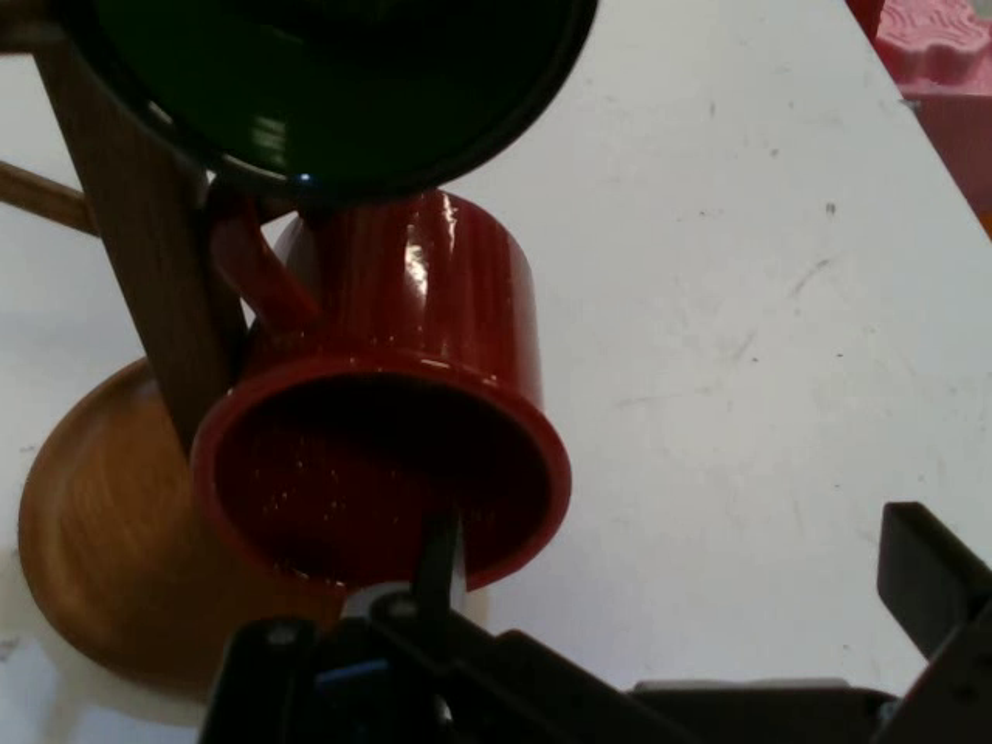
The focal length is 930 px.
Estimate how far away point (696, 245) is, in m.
0.446
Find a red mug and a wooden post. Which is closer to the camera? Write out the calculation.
Red mug: at (380, 409), depth ≈ 31.8 cm
Wooden post: at (146, 194), depth ≈ 21.8 cm
Comparison: 21.8 < 31.8
Closer: wooden post
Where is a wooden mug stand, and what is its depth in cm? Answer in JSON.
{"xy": [132, 577], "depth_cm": 31.4}
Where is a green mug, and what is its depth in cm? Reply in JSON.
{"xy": [335, 101], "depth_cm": 19.1}
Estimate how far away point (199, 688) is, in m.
0.297
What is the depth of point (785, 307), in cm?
42.0
